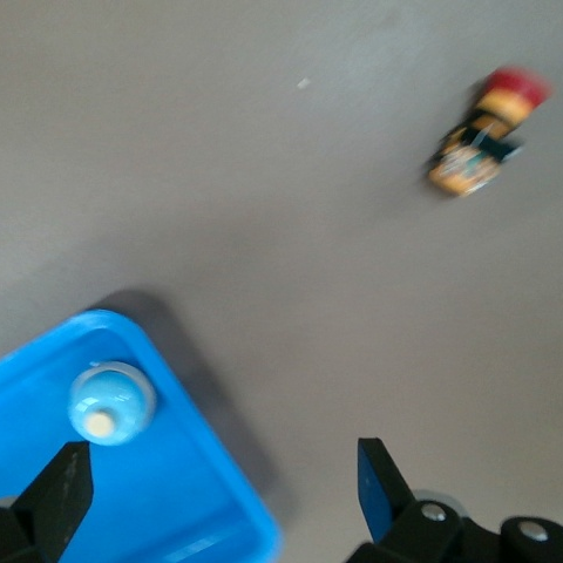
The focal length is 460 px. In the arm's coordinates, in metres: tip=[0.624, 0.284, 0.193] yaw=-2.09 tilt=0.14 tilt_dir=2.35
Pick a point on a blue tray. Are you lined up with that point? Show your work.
Blue tray: at (174, 501)
Where the gripper would land: (246, 297)
Offset right in the image ≈ -0.068 m
Offset up in the image ≈ -0.186 m
Image right, in the arm's axes = (cos(yaw), sin(yaw)) = (cos(-2.09), sin(-2.09)) = (-0.496, -0.868)
Image up, in the arm's axes = (-sin(yaw), cos(yaw)) = (0.868, -0.496)
Move = offset right × image right + offset up × image up = -0.068 × (-0.496, -0.868) + (-0.186) × (0.868, -0.496) = (-0.128, 0.151) m
New position = tip + move = (0.624, 0.284) + (-0.128, 0.151) = (0.496, 0.435) m
Length of the move = √((-0.128)² + 0.151²) = 0.198 m
Lined up (within 0.02 m)? 0.198 ≥ 0.02, so no
